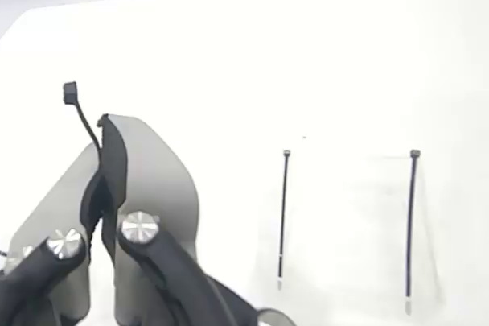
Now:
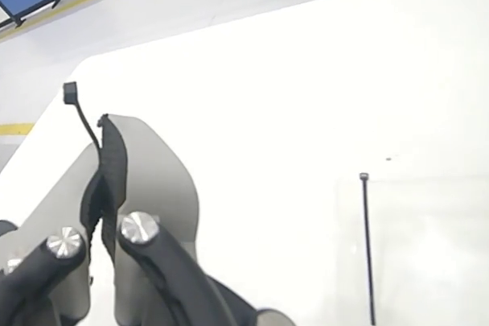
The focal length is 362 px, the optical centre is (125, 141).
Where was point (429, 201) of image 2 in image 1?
[333, 176]
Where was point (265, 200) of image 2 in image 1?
[201, 168]
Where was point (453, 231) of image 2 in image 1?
[347, 201]
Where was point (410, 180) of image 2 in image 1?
[321, 157]
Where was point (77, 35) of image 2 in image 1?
out of view
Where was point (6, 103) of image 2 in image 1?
out of view
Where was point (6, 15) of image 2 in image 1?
out of view
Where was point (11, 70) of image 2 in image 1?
out of view
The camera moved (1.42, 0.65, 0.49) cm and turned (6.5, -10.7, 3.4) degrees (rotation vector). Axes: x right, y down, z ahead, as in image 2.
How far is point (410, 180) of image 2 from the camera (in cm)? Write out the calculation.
Match in image 1: (321, 157)
Lens distortion: small
With the camera's turn undone = (321, 157) rotated by (-6.5, 10.7, -3.4) degrees = (424, 188)
Shift in x = 424 - 410 = 14 px
Pixels from centre = 424 - 125 = 299 px
Depth = (focal length × move right - pixels from centre × move ahead) / shift = (362 × 1.42 - 299 × 0.49) / 14 = (514.04 - 146.51) / 14 = 367.53 / 14 = 26.3 cm
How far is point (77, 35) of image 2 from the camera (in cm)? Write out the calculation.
Match in image 1: out of view, so can't triangulate
Depth ≈ 253.9 cm
